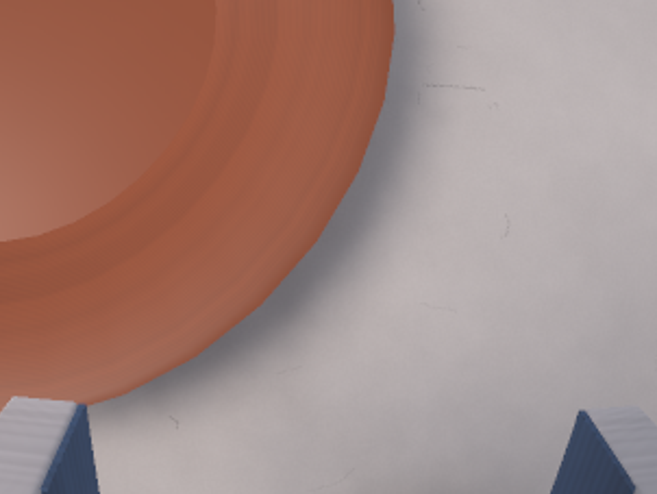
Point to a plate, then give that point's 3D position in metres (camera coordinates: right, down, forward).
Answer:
[53,81], at (-0.071, -0.044, 0.149)

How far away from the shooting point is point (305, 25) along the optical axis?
146mm

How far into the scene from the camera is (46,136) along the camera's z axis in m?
0.147

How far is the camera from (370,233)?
0.509 feet

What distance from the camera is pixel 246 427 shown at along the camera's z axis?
147mm

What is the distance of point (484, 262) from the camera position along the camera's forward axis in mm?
157
